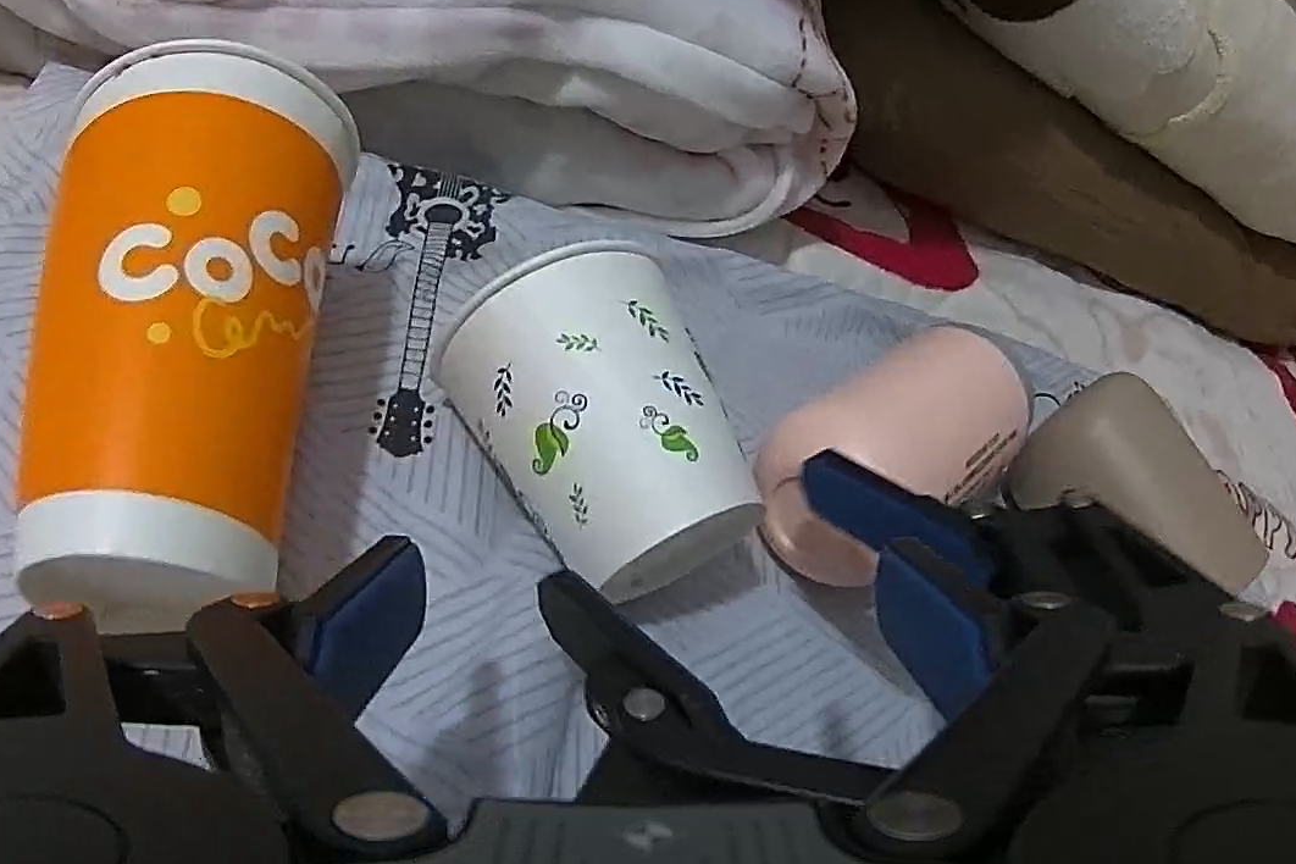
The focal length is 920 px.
Input: Figure out the length of the small white leaf-print cup located at 572,371.
Output: 9.1cm.
Input: Give your best guess for how wide the small white leaf-print cup located at 572,371 is.
Output: 6.0cm.
Input: Depth to the small white leaf-print cup located at 572,371, please.
Output: 22.7cm.
